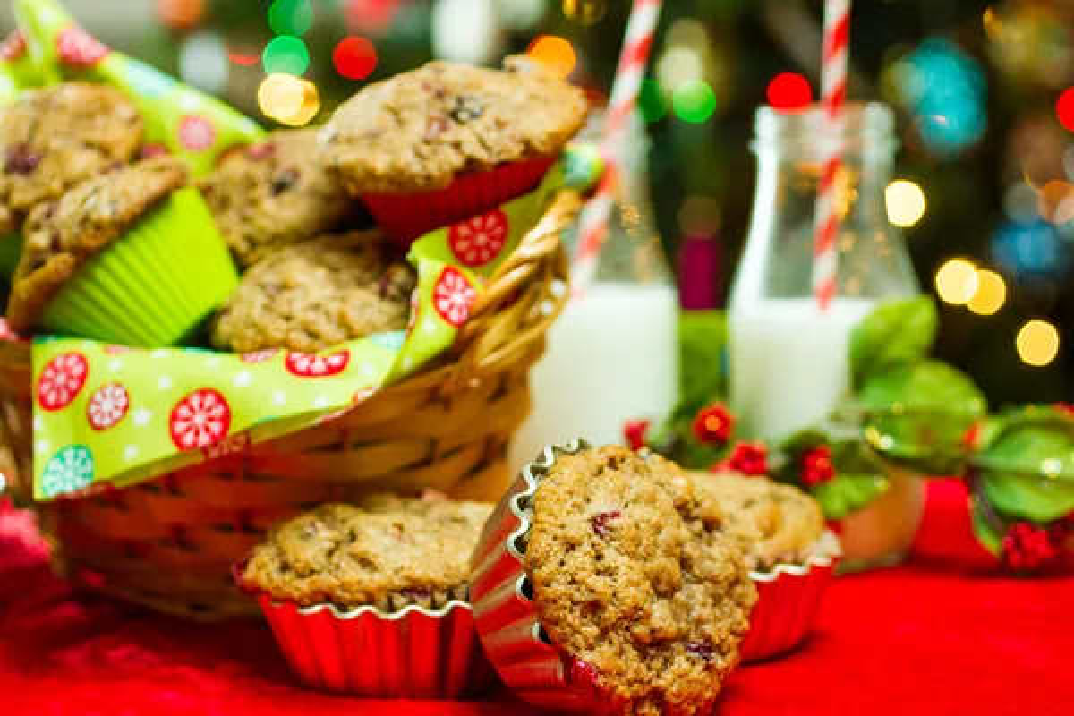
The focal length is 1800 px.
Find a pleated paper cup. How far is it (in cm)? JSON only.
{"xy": [514, 602], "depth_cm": 42.3}
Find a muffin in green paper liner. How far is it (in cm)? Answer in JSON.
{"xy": [122, 260], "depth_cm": 50.2}
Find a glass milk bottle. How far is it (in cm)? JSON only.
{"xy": [790, 312], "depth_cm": 60.0}
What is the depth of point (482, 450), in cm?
53.4
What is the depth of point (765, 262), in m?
0.613
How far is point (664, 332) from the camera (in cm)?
63.3
